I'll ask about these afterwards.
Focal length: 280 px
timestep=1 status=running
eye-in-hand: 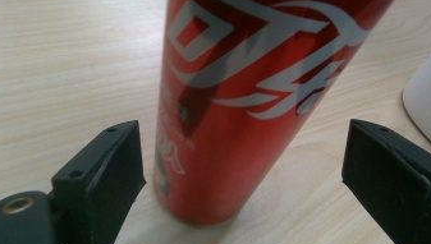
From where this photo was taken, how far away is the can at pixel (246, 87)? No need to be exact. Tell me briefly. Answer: 3 inches from the camera.
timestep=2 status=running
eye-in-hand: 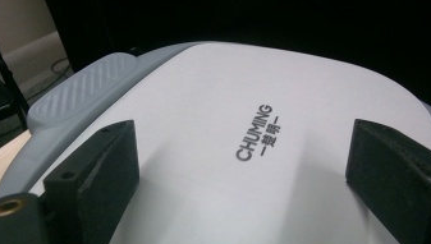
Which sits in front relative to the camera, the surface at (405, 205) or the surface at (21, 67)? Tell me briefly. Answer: The surface at (405, 205) is nearer the lens.
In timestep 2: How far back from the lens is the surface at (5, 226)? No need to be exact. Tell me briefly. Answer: That's 2 inches.
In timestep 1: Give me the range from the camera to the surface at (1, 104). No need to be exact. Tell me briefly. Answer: 7 inches or so.
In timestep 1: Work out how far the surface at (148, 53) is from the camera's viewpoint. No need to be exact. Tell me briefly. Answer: Maybe 9 inches.
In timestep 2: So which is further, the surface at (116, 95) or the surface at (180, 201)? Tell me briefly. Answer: That's the surface at (116, 95).
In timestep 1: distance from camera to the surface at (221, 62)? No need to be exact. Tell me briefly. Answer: About 3 inches from the camera.
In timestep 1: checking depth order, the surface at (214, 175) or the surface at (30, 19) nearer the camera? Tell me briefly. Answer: The closer one is the surface at (214, 175).
